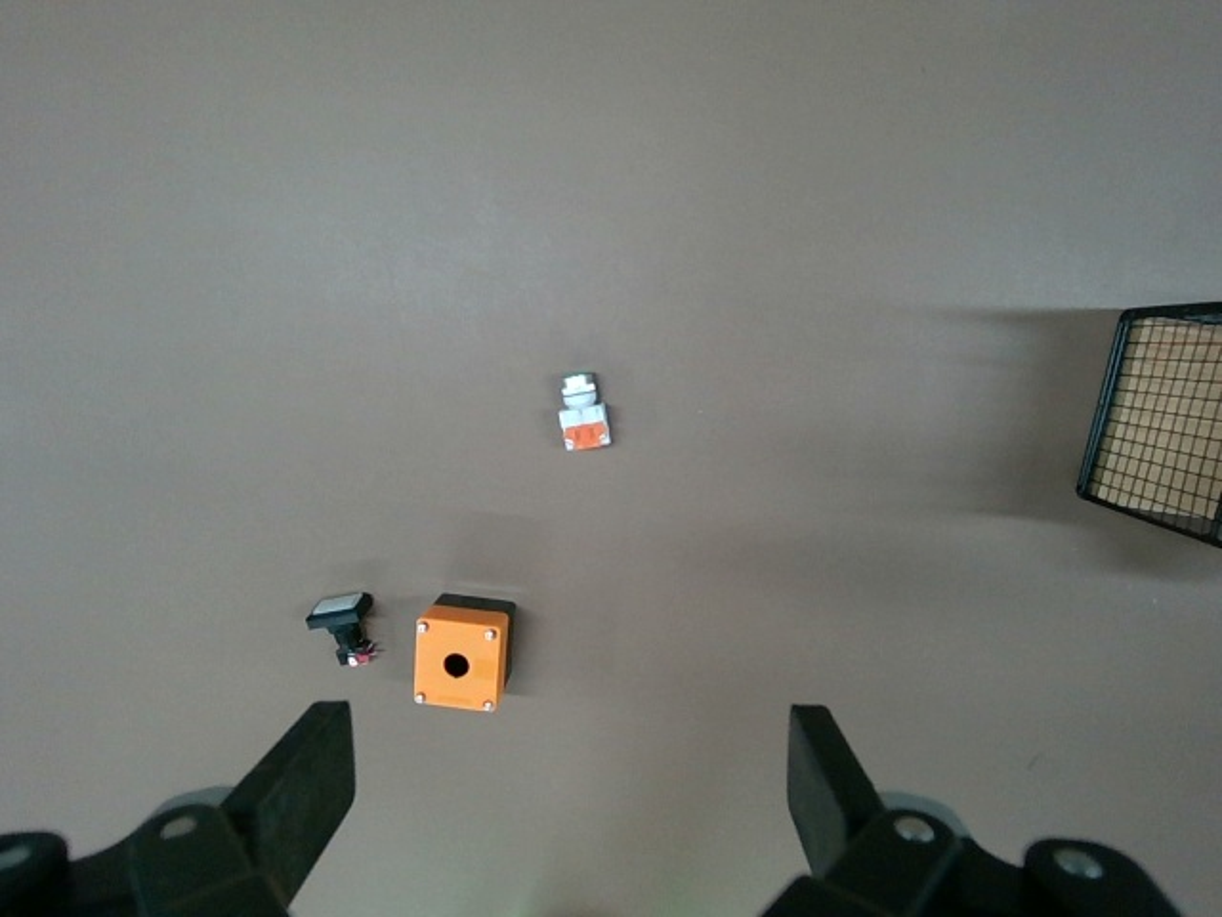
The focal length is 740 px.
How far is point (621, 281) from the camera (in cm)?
61.9
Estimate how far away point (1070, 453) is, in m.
0.616
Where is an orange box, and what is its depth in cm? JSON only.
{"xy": [464, 631], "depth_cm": 61.5}
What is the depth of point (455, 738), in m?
0.701
